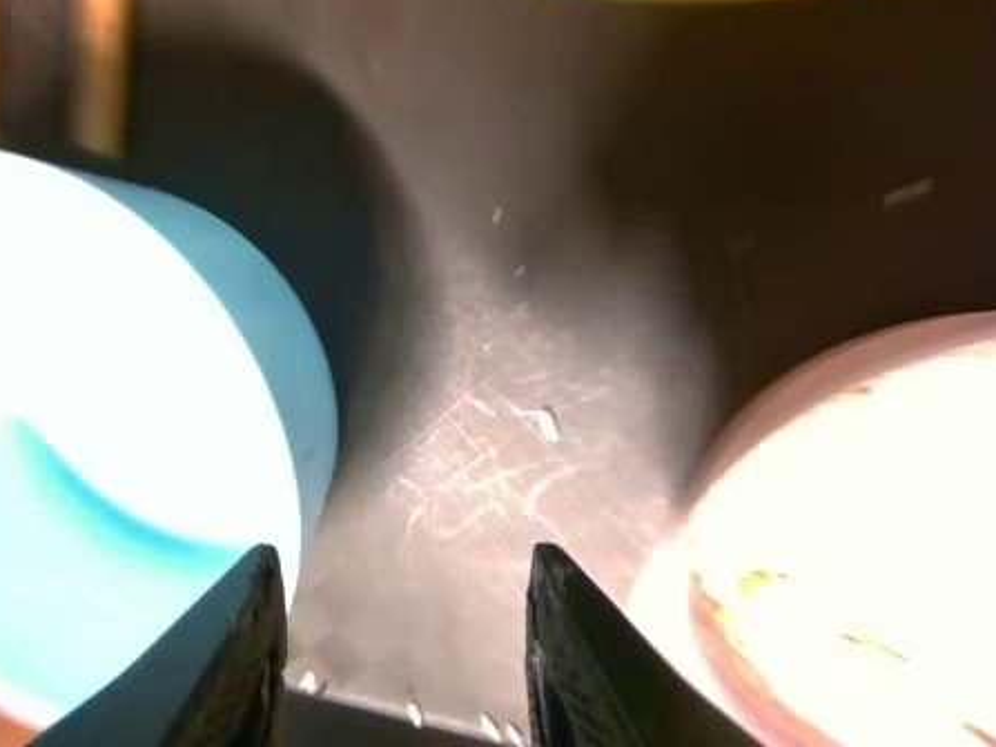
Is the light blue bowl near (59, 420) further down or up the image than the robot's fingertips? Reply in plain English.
In the image, the light blue bowl near (59, 420) appears further up.
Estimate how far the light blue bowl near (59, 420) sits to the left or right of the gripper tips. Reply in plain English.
To line the gripper up with the light blue bowl near (59, 420), it needs to move 8.9 centimetres to the left.
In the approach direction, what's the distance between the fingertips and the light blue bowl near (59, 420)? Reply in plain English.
The approach depth from the fingertips to the light blue bowl near (59, 420) is about 9.0 centimetres.
